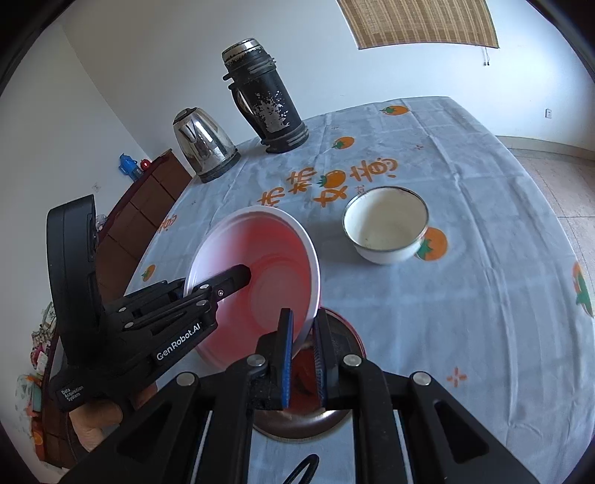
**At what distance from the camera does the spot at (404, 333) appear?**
Approximately 0.212 m.

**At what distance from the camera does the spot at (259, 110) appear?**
Approximately 0.483 m.

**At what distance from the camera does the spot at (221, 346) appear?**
Approximately 0.159 m.

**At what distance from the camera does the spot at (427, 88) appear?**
Approximately 1.174 m.

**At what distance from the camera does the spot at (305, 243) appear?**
Approximately 0.134 m.

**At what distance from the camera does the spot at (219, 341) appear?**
Approximately 0.161 m.

